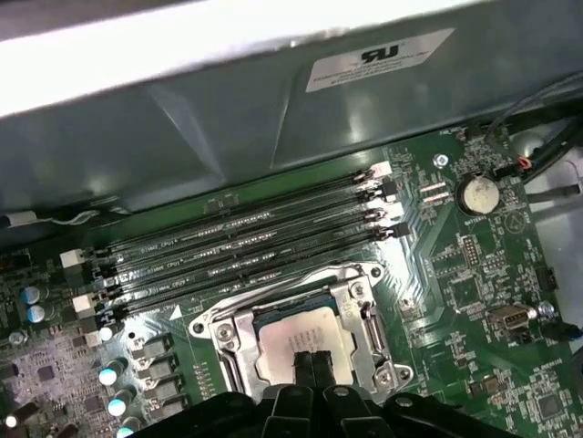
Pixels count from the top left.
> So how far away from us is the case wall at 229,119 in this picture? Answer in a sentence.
The distance from the camera to the case wall at 229,119 comes out to 8.8 centimetres.
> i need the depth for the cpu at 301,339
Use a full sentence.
The distance from the camera to the cpu at 301,339 is 17.8 centimetres.
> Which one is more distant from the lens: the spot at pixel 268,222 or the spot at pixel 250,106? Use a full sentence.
Of the spot at pixel 268,222 and the spot at pixel 250,106, the one farther from the camera is the spot at pixel 268,222.
